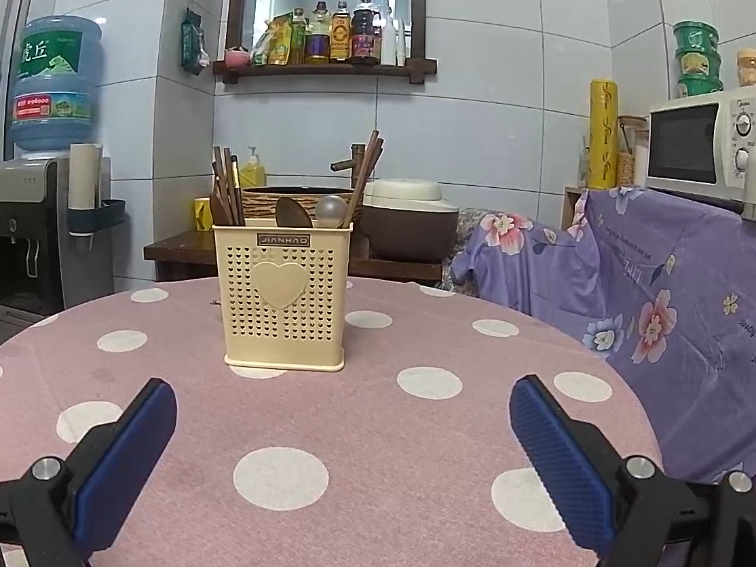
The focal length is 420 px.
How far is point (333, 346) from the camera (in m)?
0.437
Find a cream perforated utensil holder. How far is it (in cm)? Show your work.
Position in the image: (281, 277)
Opposite edges: (220, 291), (344, 297)
Span in the image = √((344 − 220)² + (297 − 291)²) = 124 px
Actual span ≈ 12.9 cm
Distance = focal length × actual span / span in the image = 420 × 12.9 / 124 = 43.7 cm
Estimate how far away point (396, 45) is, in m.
1.226
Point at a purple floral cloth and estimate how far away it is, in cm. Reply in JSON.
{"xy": [676, 277], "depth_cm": 63.2}
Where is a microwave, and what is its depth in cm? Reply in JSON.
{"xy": [688, 167], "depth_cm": 72.1}
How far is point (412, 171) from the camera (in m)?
1.385
